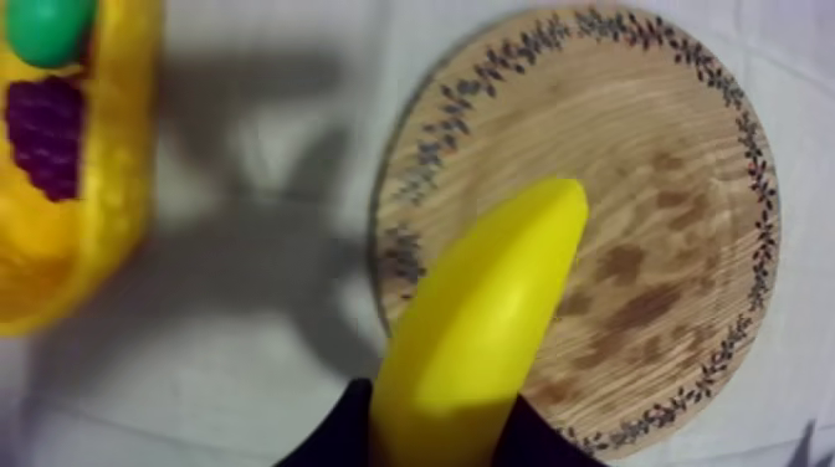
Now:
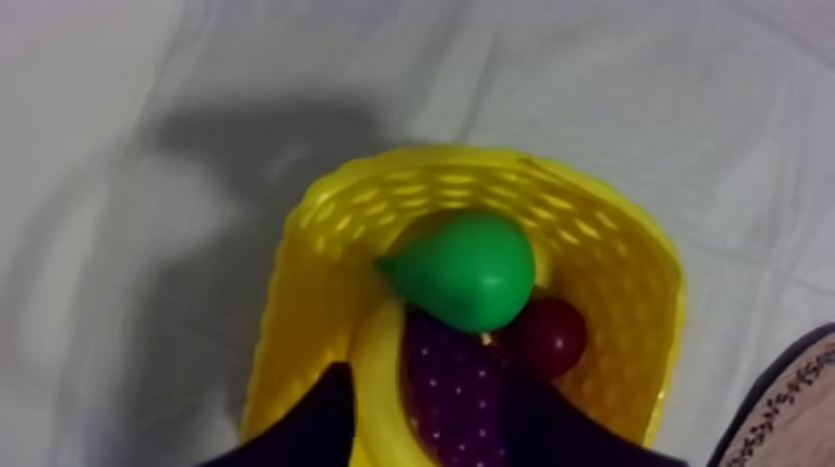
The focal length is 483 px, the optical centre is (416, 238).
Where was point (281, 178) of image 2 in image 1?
out of view
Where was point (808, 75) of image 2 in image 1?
out of view
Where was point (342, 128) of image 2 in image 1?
out of view
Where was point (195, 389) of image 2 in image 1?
out of view
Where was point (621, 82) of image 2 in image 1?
out of view
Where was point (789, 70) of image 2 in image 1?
out of view
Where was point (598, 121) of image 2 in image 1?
out of view
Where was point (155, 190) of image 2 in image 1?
out of view
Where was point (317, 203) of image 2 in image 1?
out of view
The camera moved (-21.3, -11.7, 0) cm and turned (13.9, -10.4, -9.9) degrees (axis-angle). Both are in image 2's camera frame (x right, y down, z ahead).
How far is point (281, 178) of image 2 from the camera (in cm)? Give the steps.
Match in image 1: out of view, so can't triangulate
Depth ≈ 33.0 cm
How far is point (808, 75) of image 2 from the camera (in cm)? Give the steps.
Match in image 1: out of view, so can't triangulate
Depth ≈ 32.1 cm
